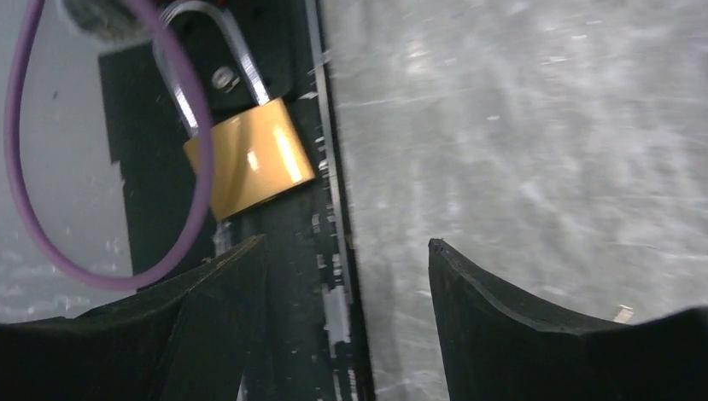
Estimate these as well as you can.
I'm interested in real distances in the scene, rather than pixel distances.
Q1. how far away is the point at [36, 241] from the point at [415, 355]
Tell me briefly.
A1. About 22.5 cm.

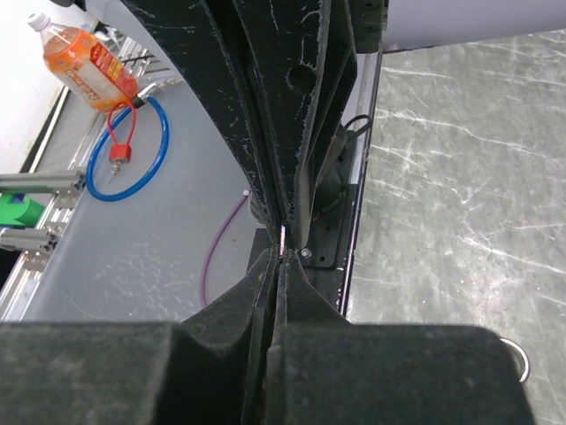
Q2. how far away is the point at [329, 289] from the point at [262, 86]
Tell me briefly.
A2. About 36.1 cm.

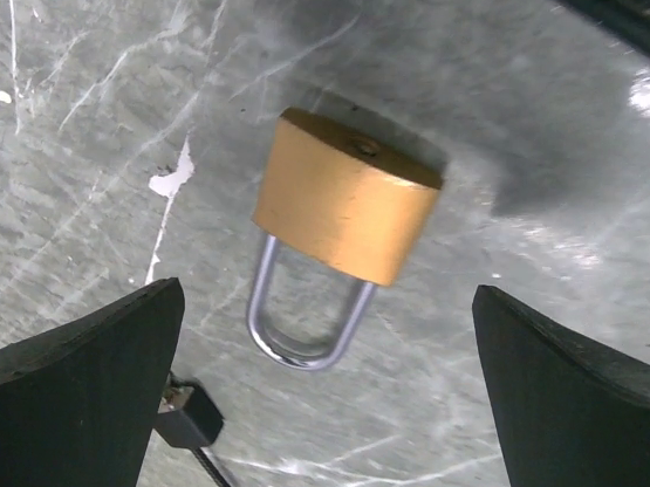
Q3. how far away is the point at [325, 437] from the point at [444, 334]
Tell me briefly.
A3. About 10.3 cm.

